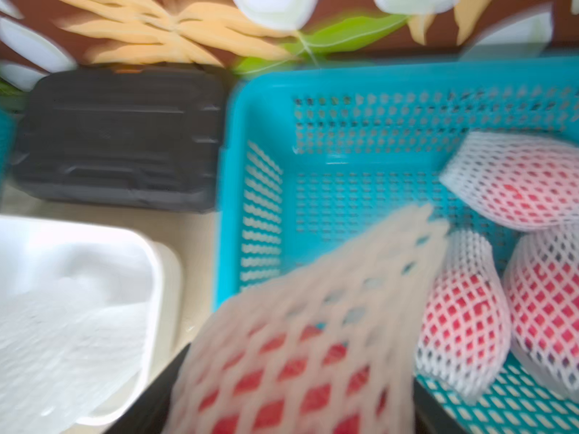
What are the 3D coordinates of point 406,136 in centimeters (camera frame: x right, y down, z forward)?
(11.9, -7.6, 25.3)

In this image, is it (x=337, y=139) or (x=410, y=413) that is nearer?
(x=410, y=413)

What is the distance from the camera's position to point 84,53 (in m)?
0.281

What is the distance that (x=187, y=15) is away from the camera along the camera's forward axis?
8.81 inches

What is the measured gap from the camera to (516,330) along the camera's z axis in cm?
20.9

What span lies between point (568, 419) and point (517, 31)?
11.21 inches

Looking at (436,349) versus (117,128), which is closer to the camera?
(436,349)

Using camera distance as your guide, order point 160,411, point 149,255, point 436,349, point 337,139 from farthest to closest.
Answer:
point 337,139, point 149,255, point 436,349, point 160,411

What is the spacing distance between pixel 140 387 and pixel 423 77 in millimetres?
339

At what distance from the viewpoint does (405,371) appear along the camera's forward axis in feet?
0.204

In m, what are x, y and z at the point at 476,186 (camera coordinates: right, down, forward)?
(0.175, -0.026, 0.234)

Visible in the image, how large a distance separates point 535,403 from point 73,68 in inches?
22.71

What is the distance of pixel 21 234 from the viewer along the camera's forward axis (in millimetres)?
288

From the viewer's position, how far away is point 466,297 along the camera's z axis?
0.198 metres

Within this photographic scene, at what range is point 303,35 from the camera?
23.3cm

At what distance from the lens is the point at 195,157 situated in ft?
0.778

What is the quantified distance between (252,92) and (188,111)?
8.4 centimetres

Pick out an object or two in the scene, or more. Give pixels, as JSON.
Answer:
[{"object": "netted apple", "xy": [294, 357]}]
